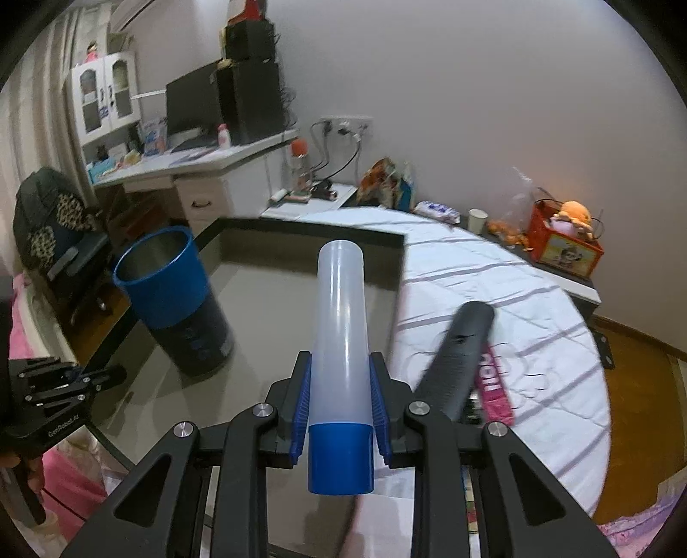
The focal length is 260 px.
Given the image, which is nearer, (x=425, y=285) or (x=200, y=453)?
(x=200, y=453)

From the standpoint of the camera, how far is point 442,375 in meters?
0.188

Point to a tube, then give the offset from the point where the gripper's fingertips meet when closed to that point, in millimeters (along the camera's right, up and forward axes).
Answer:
(340, 335), offset (0, 19, -16)

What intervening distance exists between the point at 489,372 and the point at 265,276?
25.6cm

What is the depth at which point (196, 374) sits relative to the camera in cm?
19.5

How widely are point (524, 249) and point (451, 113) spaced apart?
0.630m

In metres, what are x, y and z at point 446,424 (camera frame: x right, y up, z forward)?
(0.032, -0.039, 0.067)

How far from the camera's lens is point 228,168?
80.9cm

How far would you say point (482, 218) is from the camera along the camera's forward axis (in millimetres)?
918

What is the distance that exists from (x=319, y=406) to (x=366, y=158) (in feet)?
3.910

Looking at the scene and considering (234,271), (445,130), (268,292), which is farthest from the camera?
(445,130)

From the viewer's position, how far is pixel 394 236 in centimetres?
26.2

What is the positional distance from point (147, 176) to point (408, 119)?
118.3cm

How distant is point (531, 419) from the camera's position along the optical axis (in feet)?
0.529

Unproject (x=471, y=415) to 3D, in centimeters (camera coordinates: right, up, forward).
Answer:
(10.2, -9.3, 17.0)

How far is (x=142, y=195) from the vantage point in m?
1.658

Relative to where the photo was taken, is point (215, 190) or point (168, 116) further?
point (168, 116)

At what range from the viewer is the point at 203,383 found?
0.199m
